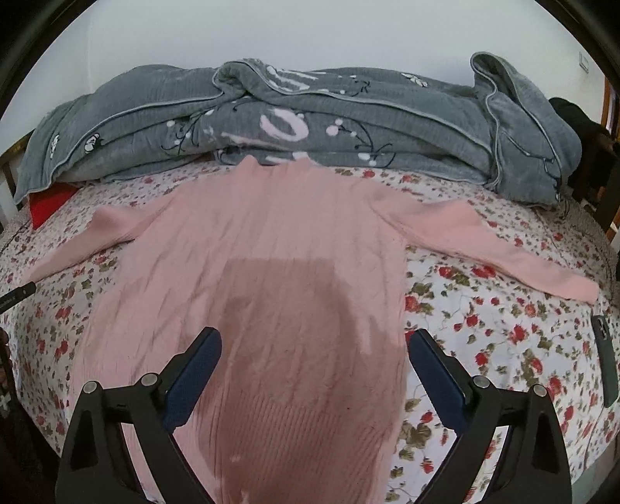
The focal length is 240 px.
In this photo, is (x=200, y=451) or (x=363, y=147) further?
(x=363, y=147)

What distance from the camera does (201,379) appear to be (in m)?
0.085

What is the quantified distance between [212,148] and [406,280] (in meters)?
0.465

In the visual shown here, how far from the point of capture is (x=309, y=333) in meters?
0.183

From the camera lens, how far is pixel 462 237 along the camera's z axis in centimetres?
26.7

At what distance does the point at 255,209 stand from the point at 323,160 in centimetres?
19.3

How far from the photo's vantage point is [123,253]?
0.871ft

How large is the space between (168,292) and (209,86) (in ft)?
1.630

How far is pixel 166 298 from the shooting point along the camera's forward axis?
8.07 inches

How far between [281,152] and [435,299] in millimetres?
387

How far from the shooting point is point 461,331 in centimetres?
17.8

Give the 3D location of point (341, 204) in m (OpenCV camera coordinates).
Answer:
(0.037, -0.083, 0.329)

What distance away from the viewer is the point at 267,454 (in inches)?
4.64

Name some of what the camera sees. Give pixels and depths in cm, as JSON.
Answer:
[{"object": "pink sweater", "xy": [271, 271], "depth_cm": 23.2}, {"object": "grey blanket", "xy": [348, 116], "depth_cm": 38.7}]

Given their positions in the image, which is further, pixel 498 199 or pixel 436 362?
pixel 498 199

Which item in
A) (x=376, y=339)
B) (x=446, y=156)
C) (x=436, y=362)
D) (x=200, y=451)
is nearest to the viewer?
(x=436, y=362)

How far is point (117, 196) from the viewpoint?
15.93 inches

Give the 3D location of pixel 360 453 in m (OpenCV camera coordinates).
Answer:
(0.030, 0.124, 0.119)
